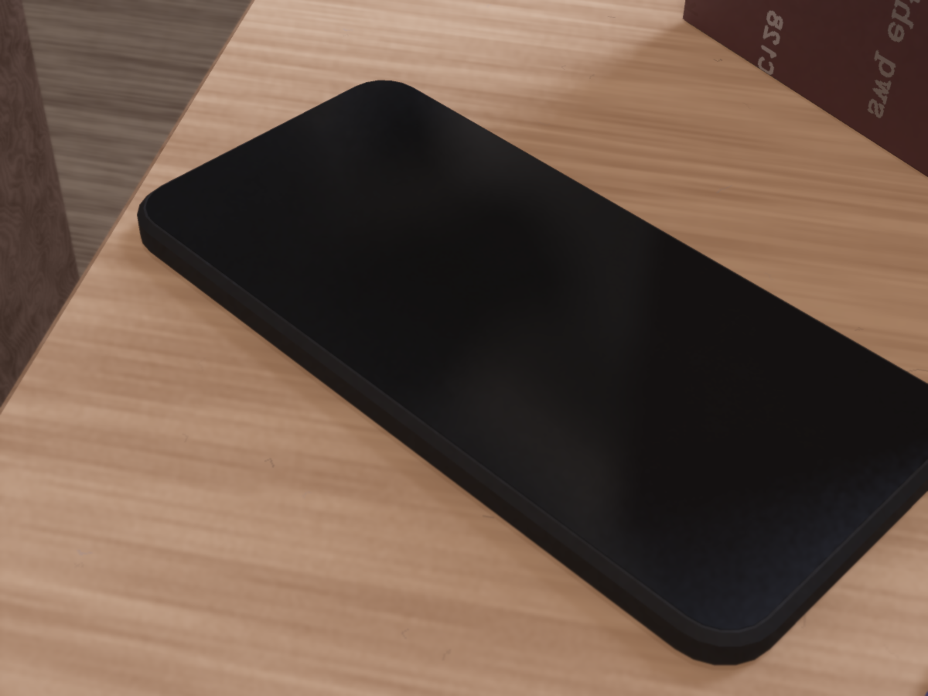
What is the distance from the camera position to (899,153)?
0.323 meters

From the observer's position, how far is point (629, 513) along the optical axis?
0.235m

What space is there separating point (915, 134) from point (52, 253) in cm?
76.9

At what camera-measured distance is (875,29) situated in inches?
12.39

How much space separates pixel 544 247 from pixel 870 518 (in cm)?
8.6

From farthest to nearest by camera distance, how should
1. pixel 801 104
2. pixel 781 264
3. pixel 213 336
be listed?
pixel 801 104
pixel 781 264
pixel 213 336

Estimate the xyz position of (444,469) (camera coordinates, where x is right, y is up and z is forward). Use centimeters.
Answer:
(-0.3, -2.1, 24.9)

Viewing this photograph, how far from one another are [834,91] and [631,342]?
10.4cm

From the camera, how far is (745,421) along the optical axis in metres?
0.251

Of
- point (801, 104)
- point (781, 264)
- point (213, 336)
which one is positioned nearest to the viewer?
point (213, 336)

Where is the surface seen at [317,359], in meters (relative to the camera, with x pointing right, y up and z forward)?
(-0.027, -0.002, 0.262)

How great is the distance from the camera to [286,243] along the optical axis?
0.932 ft

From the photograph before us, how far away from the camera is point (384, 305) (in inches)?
10.69

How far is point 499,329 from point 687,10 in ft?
0.445

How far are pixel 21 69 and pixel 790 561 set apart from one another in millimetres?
773

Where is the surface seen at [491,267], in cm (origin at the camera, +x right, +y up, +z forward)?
(0.5, 1.6, 28.0)

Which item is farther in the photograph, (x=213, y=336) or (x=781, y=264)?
(x=781, y=264)

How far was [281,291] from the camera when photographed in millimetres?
274

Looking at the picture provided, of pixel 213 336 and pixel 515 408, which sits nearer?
pixel 515 408

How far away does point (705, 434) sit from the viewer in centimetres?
24.9

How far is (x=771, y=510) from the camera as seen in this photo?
237 mm

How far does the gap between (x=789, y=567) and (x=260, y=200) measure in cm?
13.2

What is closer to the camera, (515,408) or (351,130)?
(515,408)
